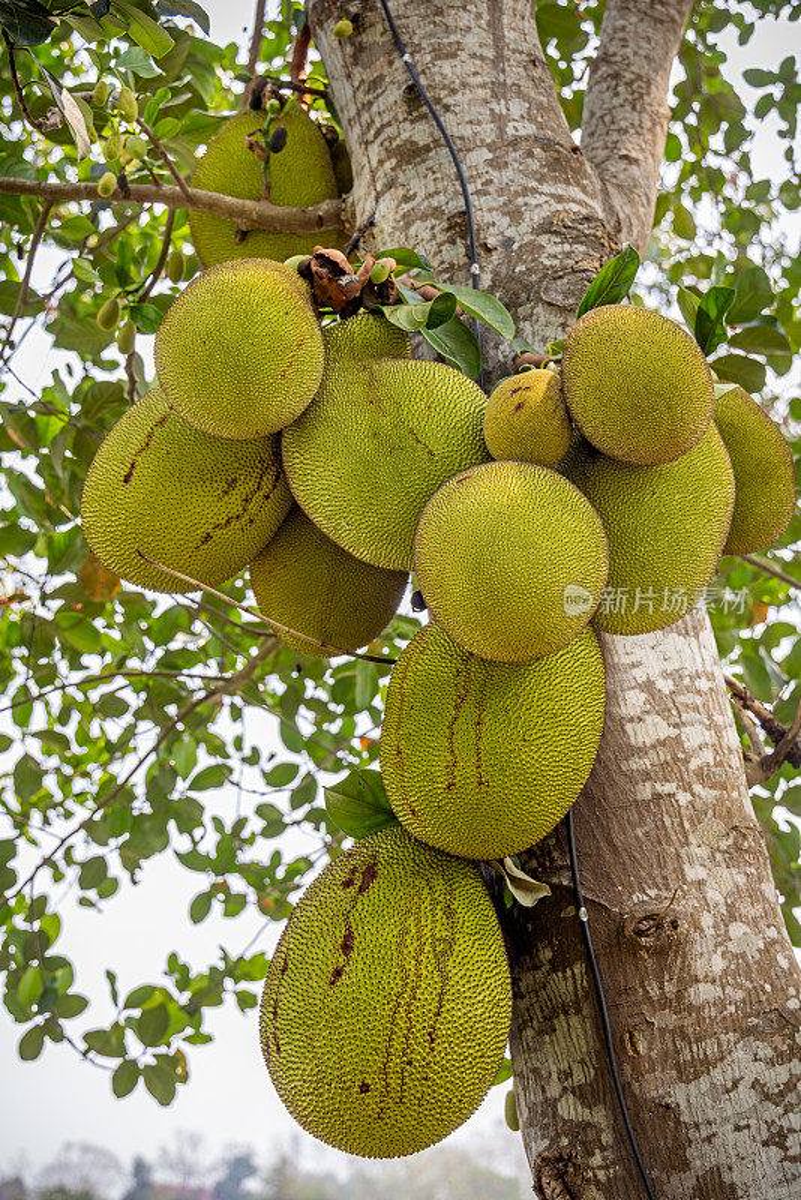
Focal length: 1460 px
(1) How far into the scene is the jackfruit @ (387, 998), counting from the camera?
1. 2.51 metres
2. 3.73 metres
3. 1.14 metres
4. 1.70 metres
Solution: 4
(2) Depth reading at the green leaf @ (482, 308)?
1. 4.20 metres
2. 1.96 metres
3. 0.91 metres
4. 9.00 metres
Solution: 2
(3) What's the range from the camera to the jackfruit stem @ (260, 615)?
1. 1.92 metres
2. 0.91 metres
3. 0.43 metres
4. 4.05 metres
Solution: 1
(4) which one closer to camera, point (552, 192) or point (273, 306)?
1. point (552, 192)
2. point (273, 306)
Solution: 2
